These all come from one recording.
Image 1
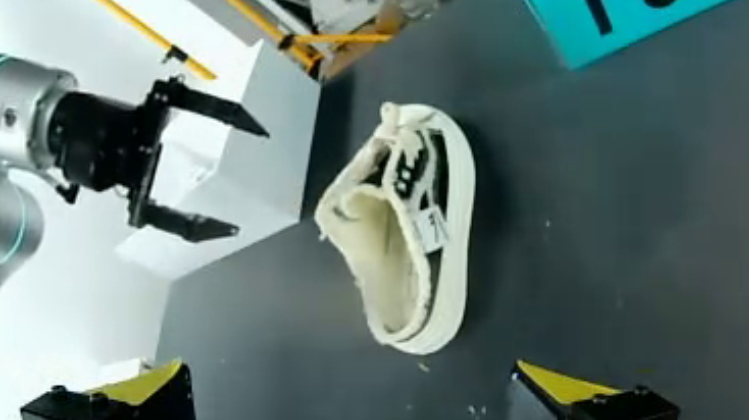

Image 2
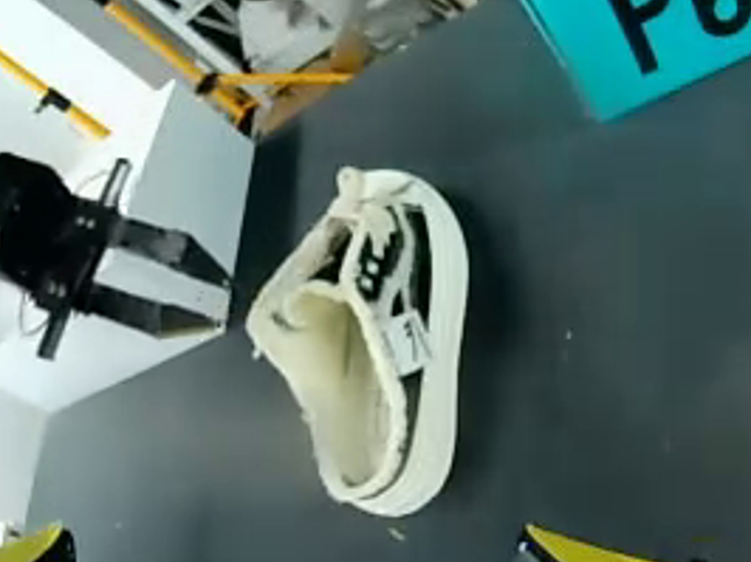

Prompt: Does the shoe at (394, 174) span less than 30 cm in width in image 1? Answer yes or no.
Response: Yes

